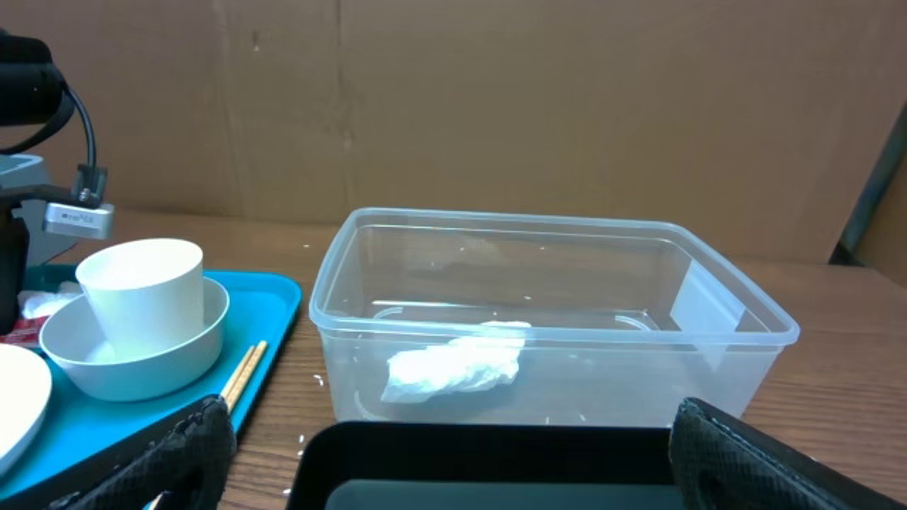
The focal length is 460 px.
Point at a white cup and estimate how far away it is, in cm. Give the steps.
Position in the image: (152, 326)
Edge pixels: (130, 243), (174, 346)
Apparent span = sqrt((174 - 130)**2 + (346 - 243)**2) = 112 px
Physical span ~ 8.7 cm
Distance from the camera = focal length * physical span / apparent span = 460 * 8.7 / 112 = 35.7 cm
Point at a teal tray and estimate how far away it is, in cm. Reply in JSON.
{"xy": [87, 424], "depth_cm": 30.6}
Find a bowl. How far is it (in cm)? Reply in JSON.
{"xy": [115, 380], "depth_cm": 31.2}
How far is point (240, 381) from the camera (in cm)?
34.3
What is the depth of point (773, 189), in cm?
58.1
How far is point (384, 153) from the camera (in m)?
0.591
